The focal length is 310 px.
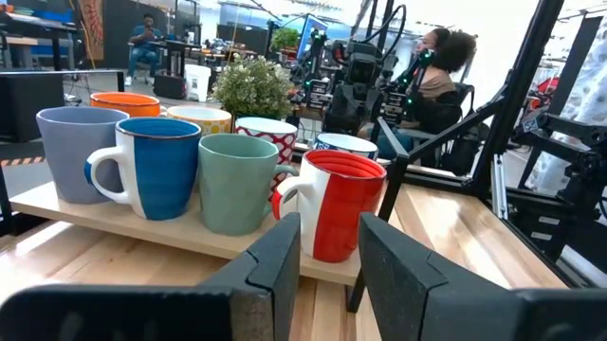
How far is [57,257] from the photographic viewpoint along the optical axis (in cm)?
32.9

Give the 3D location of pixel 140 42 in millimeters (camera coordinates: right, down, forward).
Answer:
(-2284, -1818, 4221)

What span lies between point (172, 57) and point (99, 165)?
15.141 ft

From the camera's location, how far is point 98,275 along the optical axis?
1.035ft

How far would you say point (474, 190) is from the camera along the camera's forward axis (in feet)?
2.363

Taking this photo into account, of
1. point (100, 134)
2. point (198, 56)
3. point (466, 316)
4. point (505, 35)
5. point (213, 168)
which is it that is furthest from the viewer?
point (198, 56)

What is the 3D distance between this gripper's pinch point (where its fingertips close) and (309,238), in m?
0.216

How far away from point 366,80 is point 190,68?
4.241 meters

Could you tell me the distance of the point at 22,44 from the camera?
124.96 inches

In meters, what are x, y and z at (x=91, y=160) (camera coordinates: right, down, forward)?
(-0.215, -0.013, 0.305)

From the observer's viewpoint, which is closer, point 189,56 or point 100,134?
point 100,134

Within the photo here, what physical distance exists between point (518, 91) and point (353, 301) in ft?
2.079

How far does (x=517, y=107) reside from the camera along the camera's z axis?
0.683 m

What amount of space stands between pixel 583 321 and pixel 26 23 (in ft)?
15.581

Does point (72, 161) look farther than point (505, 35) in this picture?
No

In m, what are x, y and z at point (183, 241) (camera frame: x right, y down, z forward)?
(-0.131, 0.073, 0.329)

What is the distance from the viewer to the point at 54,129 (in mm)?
318

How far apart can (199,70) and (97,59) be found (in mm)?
1438

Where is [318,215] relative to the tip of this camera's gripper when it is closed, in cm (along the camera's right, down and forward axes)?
(0.2, 2.3, 19.3)

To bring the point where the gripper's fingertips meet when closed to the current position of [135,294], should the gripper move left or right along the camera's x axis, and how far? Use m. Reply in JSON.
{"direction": "left", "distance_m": 0.030}

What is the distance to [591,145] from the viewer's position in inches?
25.98

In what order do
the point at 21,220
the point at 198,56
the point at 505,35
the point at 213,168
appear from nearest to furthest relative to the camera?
the point at 213,168 → the point at 21,220 → the point at 505,35 → the point at 198,56

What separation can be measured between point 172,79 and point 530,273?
4641 mm

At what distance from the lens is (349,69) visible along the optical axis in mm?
579

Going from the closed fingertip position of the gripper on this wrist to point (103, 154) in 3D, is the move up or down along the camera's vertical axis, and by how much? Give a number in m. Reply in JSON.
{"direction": "up", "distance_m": 0.038}

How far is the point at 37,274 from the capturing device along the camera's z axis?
0.304 m

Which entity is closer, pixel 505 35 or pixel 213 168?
pixel 213 168
